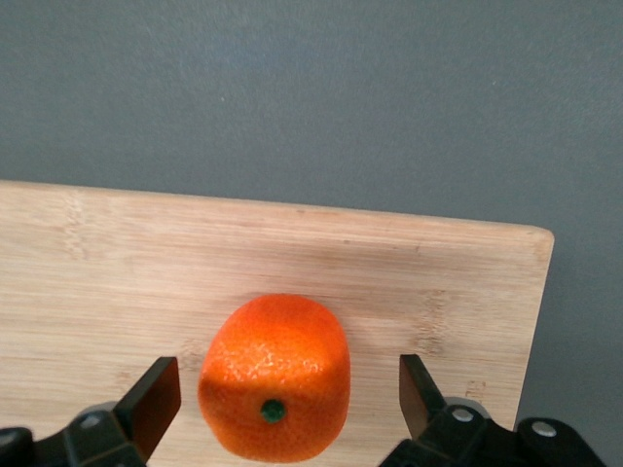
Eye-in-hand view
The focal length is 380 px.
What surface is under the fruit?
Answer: A light wooden board
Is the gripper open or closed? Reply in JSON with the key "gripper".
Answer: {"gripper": "open"}
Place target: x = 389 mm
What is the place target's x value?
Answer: The place target's x value is 389 mm.
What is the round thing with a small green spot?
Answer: It is an orange citrus fruit.
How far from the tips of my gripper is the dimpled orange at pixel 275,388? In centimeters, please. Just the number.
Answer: 2.3
